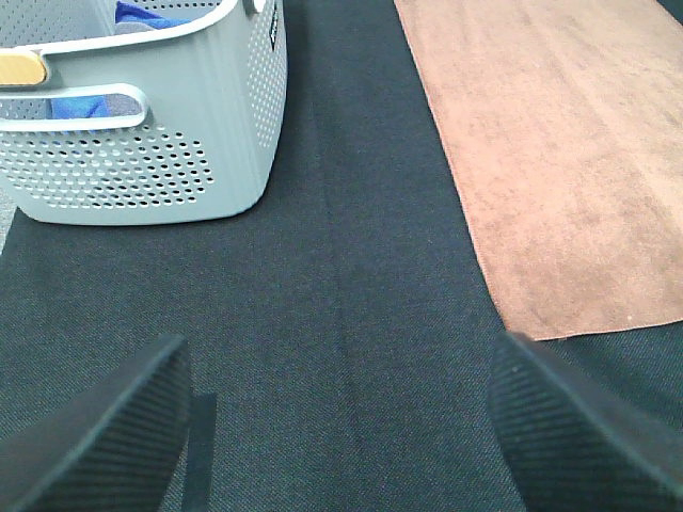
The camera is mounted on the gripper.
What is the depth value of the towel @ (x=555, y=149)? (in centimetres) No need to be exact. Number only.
51

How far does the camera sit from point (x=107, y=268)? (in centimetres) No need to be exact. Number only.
45

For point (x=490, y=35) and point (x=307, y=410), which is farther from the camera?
point (x=490, y=35)

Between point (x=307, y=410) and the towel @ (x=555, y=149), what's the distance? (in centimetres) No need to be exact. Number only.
34

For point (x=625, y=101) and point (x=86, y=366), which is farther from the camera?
point (x=625, y=101)

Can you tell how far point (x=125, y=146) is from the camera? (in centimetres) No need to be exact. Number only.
40

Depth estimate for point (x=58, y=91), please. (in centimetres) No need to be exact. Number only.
35

